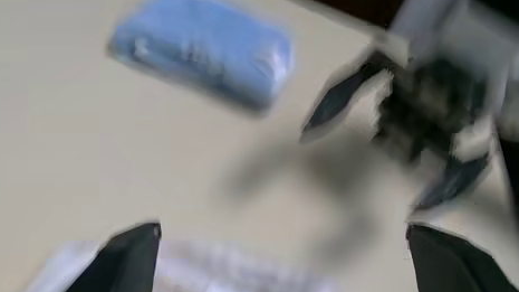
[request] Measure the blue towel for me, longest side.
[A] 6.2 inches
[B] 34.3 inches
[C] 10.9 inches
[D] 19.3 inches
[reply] [A] 6.2 inches
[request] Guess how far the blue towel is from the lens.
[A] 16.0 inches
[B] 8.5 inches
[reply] [A] 16.0 inches
